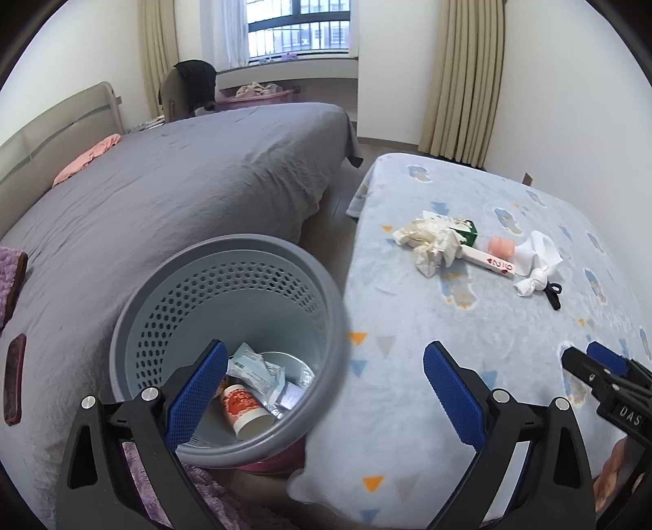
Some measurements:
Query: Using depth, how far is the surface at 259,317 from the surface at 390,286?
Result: 22.3 centimeters
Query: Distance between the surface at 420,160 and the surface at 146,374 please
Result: 67.6 centimeters
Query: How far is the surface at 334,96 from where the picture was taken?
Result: 205.5 centimeters
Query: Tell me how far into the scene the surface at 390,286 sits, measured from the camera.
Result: 27.2 centimeters
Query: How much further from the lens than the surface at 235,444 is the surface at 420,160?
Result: 39.5 centimeters
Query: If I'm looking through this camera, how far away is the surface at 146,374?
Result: 22.8 centimeters
